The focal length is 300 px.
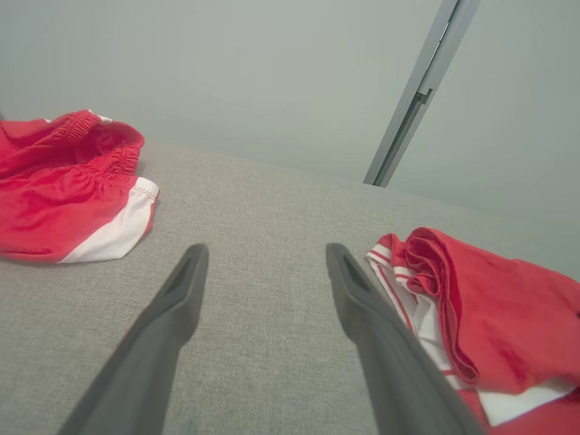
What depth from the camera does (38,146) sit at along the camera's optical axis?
265 millimetres

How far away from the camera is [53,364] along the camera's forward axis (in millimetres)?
159

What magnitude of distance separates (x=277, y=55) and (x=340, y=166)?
0.303 meters

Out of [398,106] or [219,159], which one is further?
[398,106]

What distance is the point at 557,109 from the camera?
690 millimetres

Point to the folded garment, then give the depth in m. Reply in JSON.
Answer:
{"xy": [520, 319], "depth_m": 0.240}

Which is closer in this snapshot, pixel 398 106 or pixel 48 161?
pixel 48 161

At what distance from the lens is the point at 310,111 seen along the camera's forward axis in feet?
2.259

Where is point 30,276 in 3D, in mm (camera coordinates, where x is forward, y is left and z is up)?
(198, 184, -42)

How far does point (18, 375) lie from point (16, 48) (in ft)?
2.562

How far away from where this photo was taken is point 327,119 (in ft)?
2.302

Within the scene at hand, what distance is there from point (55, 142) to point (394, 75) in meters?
0.639

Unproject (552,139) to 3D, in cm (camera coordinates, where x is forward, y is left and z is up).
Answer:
(73.1, -63.3, 18.9)

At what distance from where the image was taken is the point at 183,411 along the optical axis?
0.528 feet

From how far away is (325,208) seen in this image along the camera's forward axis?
37.2 cm

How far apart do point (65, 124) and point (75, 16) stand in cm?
49.0

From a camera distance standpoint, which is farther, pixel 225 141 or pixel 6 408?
pixel 225 141

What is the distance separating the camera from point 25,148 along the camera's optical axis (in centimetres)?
26.3
